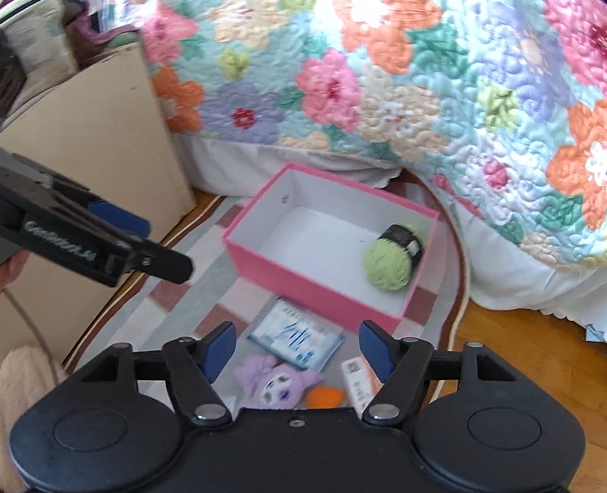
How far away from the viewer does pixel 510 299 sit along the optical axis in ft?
1.298

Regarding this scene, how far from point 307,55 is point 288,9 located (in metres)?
0.097

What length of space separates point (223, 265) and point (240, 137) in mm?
252

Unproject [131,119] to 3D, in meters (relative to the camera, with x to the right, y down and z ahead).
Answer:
(-0.282, -0.214, 0.394)

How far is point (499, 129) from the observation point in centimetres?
27.0

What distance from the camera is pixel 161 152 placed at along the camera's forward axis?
48.3cm

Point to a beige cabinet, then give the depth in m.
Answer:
(95, 145), 0.354 m

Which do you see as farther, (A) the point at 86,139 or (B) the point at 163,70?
(B) the point at 163,70

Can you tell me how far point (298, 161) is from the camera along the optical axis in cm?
56.3

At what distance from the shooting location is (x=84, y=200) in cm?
16.9

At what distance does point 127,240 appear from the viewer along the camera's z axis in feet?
0.412

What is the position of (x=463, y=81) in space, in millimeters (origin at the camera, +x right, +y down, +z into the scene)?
(188, -195, 268)

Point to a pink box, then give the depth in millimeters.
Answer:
(300, 277), 381 millimeters

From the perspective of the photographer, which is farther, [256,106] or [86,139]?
[256,106]

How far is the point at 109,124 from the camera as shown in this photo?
362 millimetres

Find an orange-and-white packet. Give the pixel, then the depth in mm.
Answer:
[359,378], 364 mm

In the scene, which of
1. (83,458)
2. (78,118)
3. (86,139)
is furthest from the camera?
(86,139)

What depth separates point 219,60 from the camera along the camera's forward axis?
42.3cm

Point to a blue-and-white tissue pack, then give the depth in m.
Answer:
(296, 334), 0.420 m

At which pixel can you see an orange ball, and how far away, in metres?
[325, 396], 0.352 metres

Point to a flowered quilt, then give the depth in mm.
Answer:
(419, 86), 308 mm

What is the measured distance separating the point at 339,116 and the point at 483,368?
472mm

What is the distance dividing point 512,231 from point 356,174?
32.4cm
